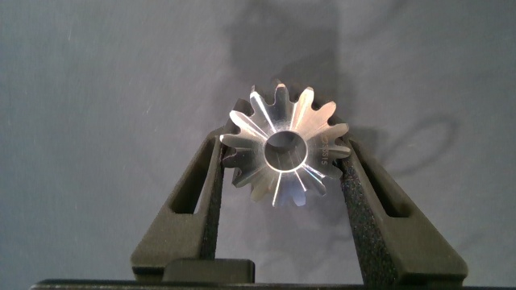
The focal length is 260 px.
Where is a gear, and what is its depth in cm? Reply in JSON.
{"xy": [272, 153], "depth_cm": 11.0}
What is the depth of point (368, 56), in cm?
14.9
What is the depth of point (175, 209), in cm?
7.8
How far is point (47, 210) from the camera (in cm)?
20.5
